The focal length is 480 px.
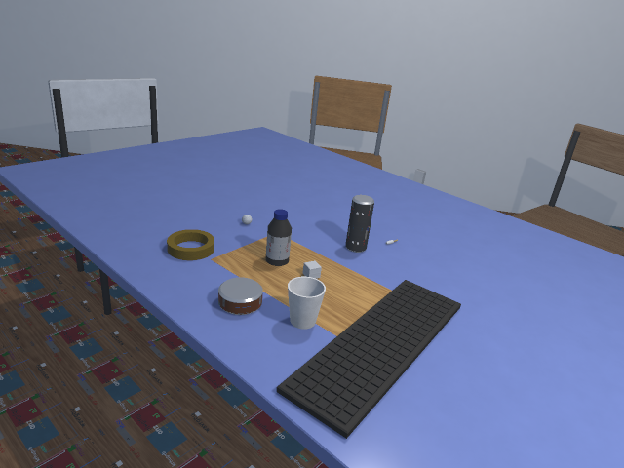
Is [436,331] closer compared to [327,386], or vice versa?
[327,386]

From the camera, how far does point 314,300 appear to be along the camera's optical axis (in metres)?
0.844

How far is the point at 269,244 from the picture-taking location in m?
1.054

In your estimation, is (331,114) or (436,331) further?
(331,114)

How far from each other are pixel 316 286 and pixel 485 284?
1.431 feet

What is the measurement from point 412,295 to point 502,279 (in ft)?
0.902

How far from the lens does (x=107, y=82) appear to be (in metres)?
1.944

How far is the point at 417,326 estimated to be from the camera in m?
0.897

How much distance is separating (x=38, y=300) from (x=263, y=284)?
1430mm

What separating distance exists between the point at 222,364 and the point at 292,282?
0.193 meters

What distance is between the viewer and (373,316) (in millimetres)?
908

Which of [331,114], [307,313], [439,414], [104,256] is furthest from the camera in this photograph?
[331,114]

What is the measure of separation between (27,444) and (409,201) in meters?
1.345

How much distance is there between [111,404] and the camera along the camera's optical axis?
1.541 metres

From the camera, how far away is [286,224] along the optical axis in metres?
1.039

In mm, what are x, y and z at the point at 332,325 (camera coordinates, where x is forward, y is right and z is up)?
(898, 40, -172)

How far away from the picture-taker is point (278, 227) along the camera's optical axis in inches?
40.64

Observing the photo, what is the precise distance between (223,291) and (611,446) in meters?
0.674

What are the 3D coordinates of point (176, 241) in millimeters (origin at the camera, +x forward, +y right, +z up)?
(1106, -313, -17)

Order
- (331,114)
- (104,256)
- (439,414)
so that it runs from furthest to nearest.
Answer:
(331,114)
(104,256)
(439,414)

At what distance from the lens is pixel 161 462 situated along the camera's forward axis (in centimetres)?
137.3

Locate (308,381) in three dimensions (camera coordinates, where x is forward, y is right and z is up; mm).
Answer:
(738, -5, -229)

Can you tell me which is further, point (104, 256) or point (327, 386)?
point (104, 256)
